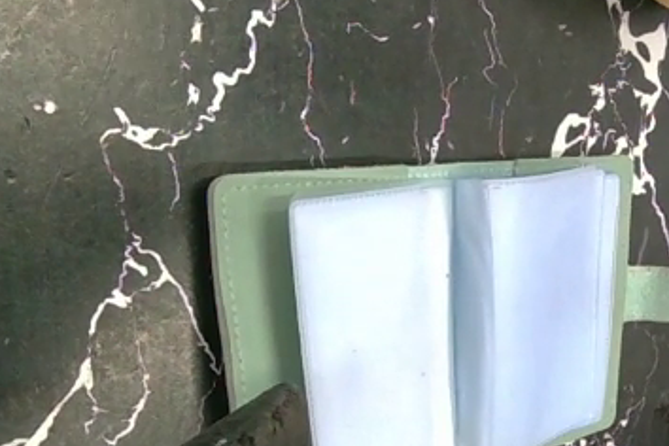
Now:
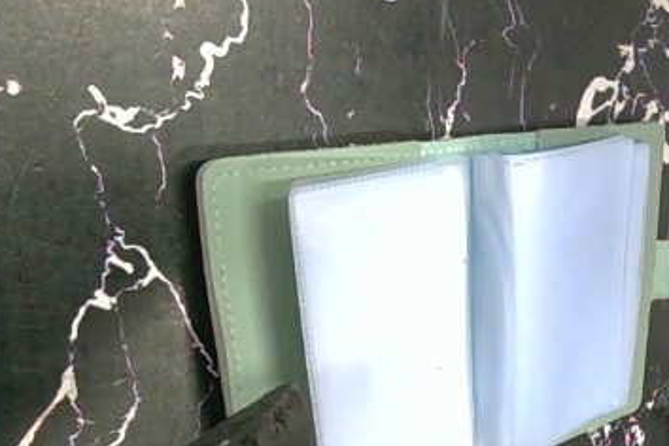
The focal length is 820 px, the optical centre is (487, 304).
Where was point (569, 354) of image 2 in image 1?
[545, 367]
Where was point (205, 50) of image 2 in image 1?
[217, 79]
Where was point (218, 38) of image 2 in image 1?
[229, 69]
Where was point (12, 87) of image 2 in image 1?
[48, 107]
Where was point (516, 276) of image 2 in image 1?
[495, 292]
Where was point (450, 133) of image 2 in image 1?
[435, 159]
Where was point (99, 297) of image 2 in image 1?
[116, 296]
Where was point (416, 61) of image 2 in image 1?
[405, 94]
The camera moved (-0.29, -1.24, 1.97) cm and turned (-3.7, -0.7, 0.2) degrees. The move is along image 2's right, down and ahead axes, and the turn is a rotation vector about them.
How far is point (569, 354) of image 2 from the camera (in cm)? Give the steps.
Same point in image 1: (545, 367)
Lens distortion: small
Without the rotation = (545, 367) rotated by (3.7, 0.7, -0.2) degrees = (555, 314)
Disparity in y = 314 - 354 = -40 px
Pixels from centre = 314 - 304 = 10 px
Depth = (focal length × move down - pixels from centre × move ahead) / disparity = (820 × (-1.24) - 10 × 1.97) / (-40) = (-1016.8 - 19.7) / (-40) = -1036.5 / (-40) = 25.9 cm
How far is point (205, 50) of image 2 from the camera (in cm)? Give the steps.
Same point in image 1: (217, 79)
Lens distortion: small
Without the rotation = (217, 79) rotated by (3.7, 0.7, -0.2) degrees = (222, 23)
Disparity in y = 23 - 50 = -27 px
Pixels from centre = 23 - 304 = -281 px
Depth = (focal length × move down - pixels from centre × move ahead) / disparity = (820 × (-1.24) - (-281) × 1.97) / (-27) = (-1016.8 - (-553.57)) / (-27) = -463.23 / (-27) = 17.2 cm
